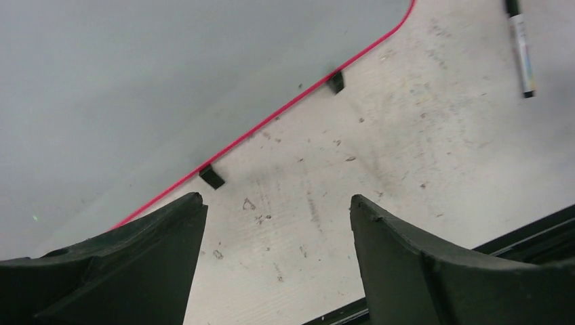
> For alignment with the marker at pixel (x=514, y=13), is a left correction of the hand required?
[A] Yes
[B] No
B
> By how much should the gripper move forward to bring its tips level with the marker at pixel (x=514, y=13)?
[A] 167 mm
[B] 486 mm
[C] 284 mm
C
